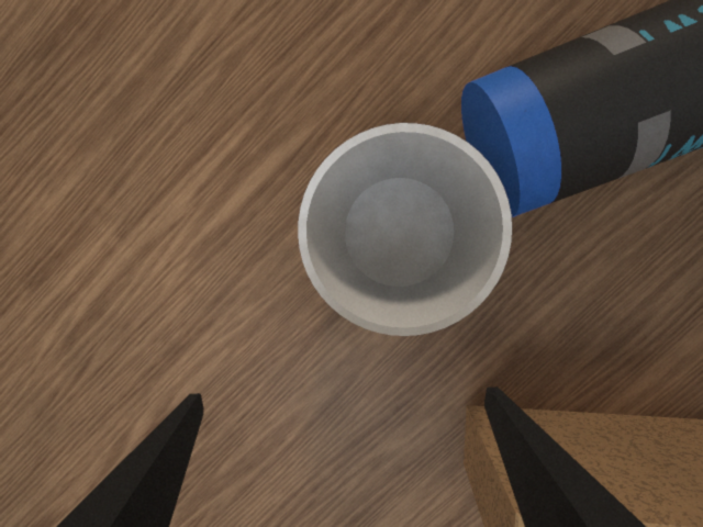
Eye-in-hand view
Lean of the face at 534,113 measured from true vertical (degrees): 82
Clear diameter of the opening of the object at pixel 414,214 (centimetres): 7
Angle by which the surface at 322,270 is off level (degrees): 85
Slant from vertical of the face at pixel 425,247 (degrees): 90
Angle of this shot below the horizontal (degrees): 84
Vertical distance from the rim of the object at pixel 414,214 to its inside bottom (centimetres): 5
